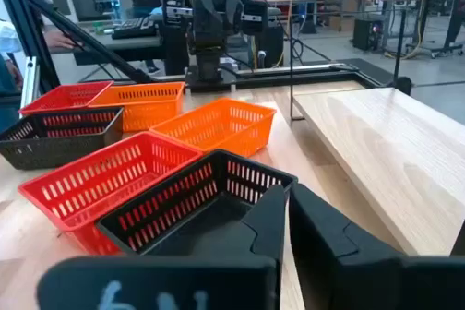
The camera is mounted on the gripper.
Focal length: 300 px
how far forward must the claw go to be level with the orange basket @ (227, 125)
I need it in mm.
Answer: Still 433 millimeters.
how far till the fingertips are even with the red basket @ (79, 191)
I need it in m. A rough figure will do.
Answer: It's 0.21 meters.
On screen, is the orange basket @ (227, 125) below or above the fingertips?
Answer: The orange basket @ (227, 125) appears above the fingertips in the 2D image.
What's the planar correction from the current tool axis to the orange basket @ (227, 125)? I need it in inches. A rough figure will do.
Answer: It's 3 inches left and 4 inches down in the gripper's frame.
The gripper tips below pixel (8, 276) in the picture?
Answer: No.
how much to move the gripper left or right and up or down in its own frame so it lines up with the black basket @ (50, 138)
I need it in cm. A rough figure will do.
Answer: To center the black basket @ (50, 138) on the tool axis, the gripper moves 31 centimeters left and 8 centimeters down.
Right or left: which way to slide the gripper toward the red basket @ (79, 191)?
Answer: For the red basket @ (79, 191), it's left.
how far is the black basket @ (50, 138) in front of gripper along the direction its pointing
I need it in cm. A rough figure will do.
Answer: Around 30 centimeters to go.
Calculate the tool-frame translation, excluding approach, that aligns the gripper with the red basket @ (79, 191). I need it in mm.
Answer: The sideways and vertical offset from the gripper's axis to the red basket @ (79, 191) is 222 millimeters left and 117 millimeters down.
